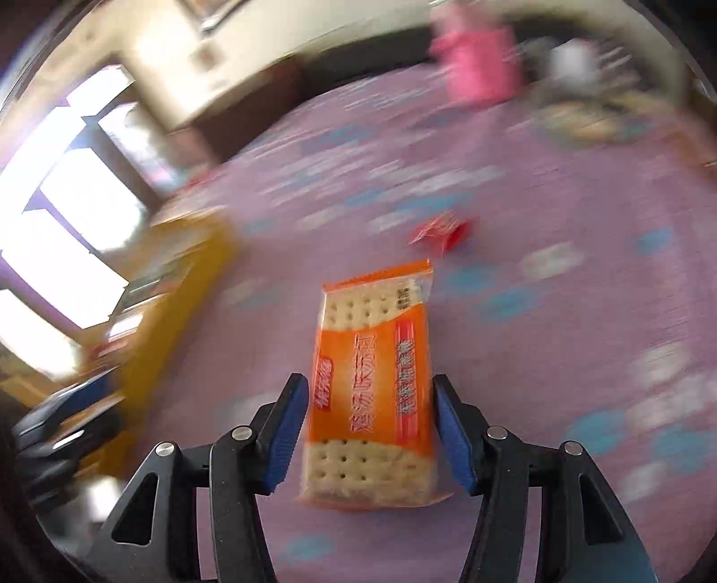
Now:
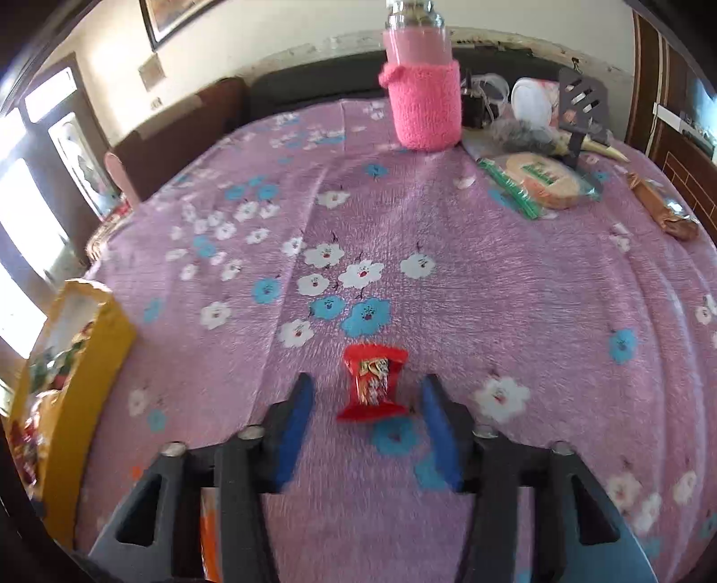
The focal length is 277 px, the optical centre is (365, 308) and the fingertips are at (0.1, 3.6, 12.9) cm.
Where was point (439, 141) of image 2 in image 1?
[496, 95]
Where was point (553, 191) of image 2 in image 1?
[596, 131]
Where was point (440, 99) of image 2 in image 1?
[497, 60]
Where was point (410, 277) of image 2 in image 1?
[472, 189]
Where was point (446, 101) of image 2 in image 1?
[503, 61]
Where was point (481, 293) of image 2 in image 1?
[532, 200]
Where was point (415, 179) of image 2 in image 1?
[474, 125]
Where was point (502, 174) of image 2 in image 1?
[551, 120]
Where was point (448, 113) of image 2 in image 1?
[505, 72]
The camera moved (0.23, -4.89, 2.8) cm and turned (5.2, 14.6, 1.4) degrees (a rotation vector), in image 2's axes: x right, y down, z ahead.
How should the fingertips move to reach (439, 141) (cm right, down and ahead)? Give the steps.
In image 1: (496, 95)
Lens distortion: too large to triangulate
Depth ≈ 24.4 cm
Right of the camera ≈ 7.7 cm
Down from the camera ≈ -17.5 cm
Offset = (right, down, depth) - fingertips = (7.7, -17.5, 24.4) - (0.1, 3.6, 12.9) = (7.6, -21.1, 11.5) cm
Would closing now pinch that exact spot? no
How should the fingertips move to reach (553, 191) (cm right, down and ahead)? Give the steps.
In image 1: (596, 131)
Lens distortion: too large to triangulate
Depth ≈ 17.1 cm
Right of the camera ≈ 15.2 cm
Down from the camera ≈ -9.5 cm
Offset = (right, down, depth) - fingertips = (15.2, -9.5, 17.1) - (0.1, 3.6, 12.9) = (15.1, -13.1, 4.2) cm
Would closing now pinch that exact spot? no
